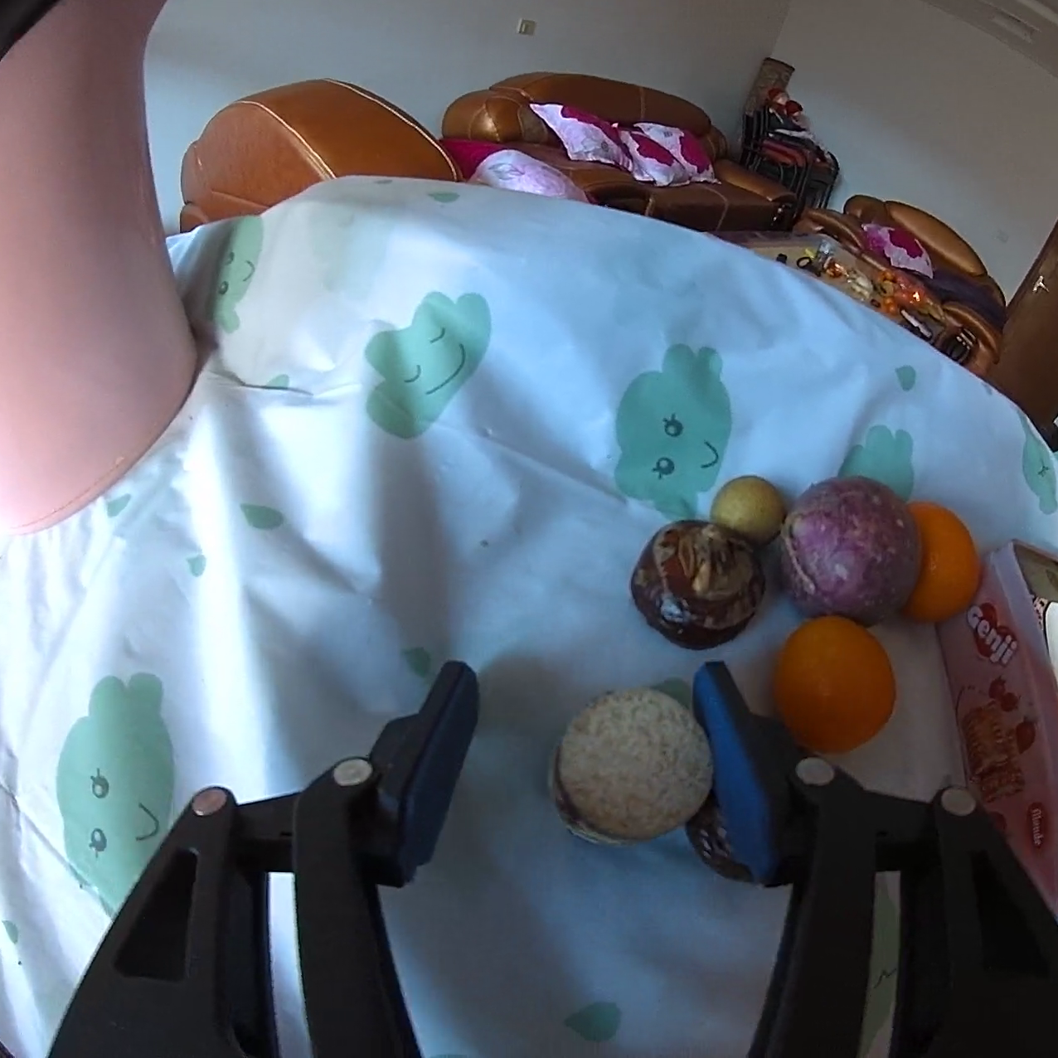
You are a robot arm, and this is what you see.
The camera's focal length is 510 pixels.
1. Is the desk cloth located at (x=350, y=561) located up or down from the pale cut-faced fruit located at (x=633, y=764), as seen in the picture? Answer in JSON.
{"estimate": "up"}
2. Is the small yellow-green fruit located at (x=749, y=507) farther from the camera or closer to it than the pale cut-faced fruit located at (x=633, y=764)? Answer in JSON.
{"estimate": "farther"}
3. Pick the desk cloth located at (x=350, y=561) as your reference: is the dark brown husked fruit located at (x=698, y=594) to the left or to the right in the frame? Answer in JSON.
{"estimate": "right"}
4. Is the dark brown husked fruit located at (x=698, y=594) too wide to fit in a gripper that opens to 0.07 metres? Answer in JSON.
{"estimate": false}
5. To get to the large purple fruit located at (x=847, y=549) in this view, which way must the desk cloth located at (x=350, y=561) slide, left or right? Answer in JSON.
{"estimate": "right"}
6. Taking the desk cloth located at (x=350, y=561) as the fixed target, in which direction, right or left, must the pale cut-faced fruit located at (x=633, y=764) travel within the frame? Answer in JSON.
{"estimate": "left"}
